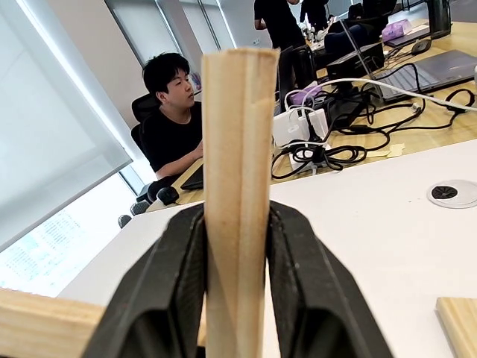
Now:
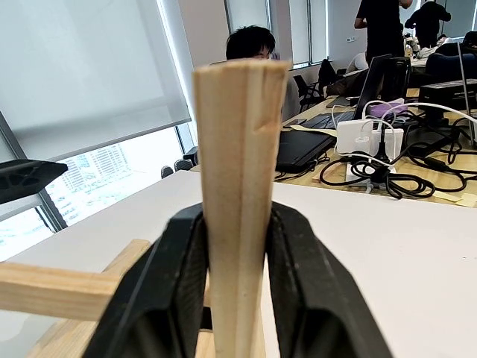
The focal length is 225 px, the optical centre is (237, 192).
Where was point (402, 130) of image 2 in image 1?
[322, 110]
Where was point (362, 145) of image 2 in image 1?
[295, 133]
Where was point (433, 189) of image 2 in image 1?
[365, 151]
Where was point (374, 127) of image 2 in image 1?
[299, 115]
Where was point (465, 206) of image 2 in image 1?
[395, 157]
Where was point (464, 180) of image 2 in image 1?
[387, 134]
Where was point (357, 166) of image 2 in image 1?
[297, 154]
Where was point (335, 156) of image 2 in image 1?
[277, 150]
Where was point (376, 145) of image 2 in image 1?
[306, 130]
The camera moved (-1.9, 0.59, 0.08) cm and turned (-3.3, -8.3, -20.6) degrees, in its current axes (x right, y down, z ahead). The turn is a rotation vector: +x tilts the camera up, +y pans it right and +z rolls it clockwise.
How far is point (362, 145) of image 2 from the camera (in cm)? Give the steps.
Same point in image 1: (295, 133)
Lens distortion: small
Without the rotation = (295, 133) rotated by (3.3, 8.3, 20.6) degrees = (353, 148)
Disparity in x = 353 − 362 = -9 px, too small to triangulate
Depth by eye ≈ 52.6 cm
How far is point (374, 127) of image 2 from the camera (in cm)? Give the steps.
Same point in image 1: (299, 115)
Lens distortion: small
Without the rotation = (299, 115) rotated by (3.3, 8.3, 20.6) degrees = (365, 130)
Disparity in x = 365 − 374 = -9 px, too small to triangulate
Depth by eye ≈ 53.7 cm
